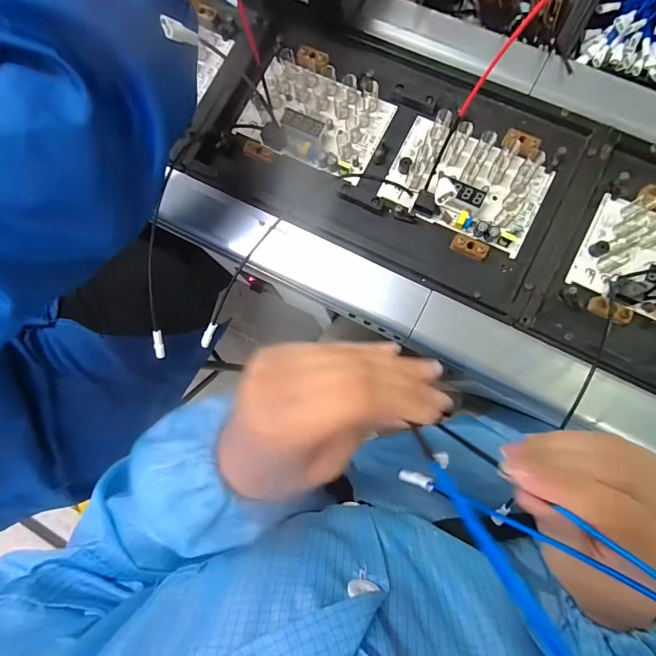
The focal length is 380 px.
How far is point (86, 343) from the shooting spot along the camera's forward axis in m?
0.517

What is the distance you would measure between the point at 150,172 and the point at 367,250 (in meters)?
0.183

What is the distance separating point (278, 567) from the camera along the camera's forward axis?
22.4 cm

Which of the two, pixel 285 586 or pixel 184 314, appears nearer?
pixel 285 586

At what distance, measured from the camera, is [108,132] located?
234 mm

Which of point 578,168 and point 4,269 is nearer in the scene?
point 4,269

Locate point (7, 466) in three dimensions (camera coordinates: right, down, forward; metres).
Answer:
(-0.384, 0.166, 0.459)

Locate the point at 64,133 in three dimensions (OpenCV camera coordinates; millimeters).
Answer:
(-149, -110, 216)

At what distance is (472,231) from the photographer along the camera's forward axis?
345 millimetres

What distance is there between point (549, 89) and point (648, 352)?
0.821 ft

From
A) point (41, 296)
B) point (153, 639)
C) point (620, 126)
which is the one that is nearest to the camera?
point (153, 639)

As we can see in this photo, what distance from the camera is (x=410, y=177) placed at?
13.98 inches

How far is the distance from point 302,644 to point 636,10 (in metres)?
0.567

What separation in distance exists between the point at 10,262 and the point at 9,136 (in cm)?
7.2

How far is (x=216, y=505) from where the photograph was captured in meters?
0.208

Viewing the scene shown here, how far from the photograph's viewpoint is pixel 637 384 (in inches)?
12.39

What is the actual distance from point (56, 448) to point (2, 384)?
0.119 m

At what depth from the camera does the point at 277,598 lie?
20.6 cm

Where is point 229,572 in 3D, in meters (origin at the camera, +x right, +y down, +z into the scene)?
(-0.058, 0.145, 0.227)

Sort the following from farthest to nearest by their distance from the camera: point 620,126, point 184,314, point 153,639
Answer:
point 184,314, point 620,126, point 153,639

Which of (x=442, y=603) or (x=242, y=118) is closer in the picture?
(x=442, y=603)

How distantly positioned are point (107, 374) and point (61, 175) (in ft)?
1.217

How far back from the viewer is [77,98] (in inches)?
8.46
